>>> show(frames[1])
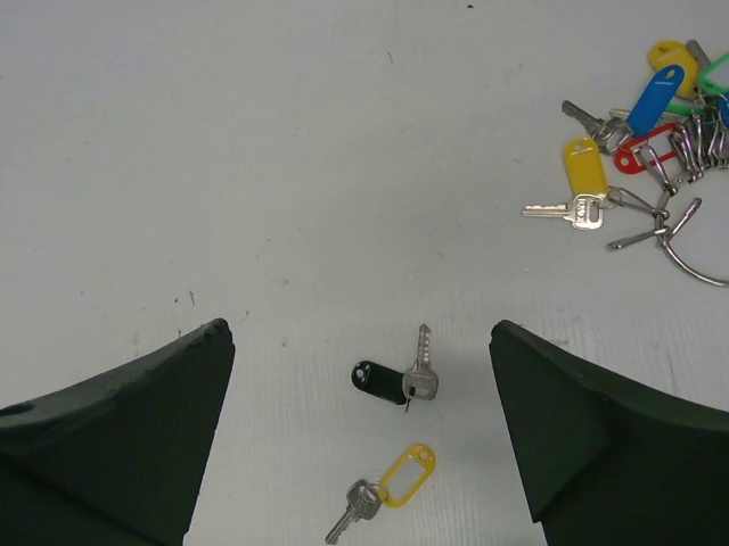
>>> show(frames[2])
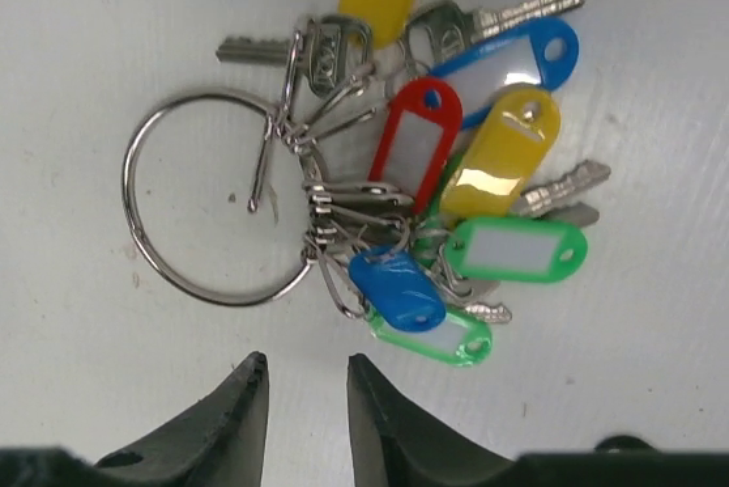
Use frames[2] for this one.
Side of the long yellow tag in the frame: right.
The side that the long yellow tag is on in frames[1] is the right.
